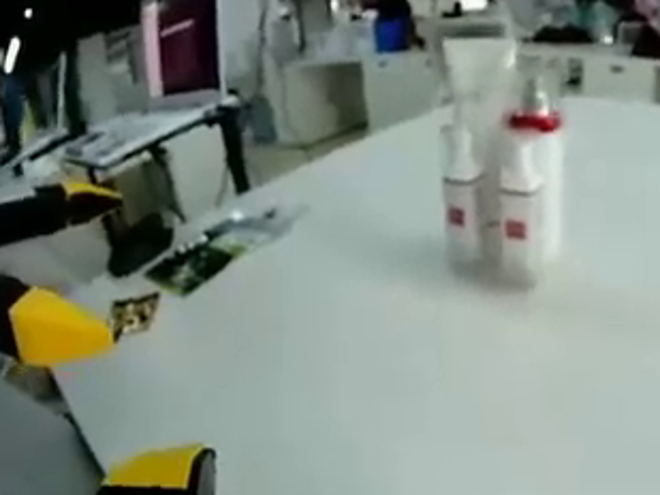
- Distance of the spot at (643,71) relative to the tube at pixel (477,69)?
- Straight line: 2121 mm.
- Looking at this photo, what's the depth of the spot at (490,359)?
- Roughly 267 mm from the viewpoint.
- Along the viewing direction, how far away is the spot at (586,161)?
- That's 542 mm.
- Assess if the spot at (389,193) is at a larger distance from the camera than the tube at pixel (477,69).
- yes
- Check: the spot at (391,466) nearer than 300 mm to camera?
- yes
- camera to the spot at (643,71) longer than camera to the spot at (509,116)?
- yes
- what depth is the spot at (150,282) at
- Somewhere near 480 mm.
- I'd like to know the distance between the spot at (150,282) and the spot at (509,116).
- Somewhere around 399 mm.
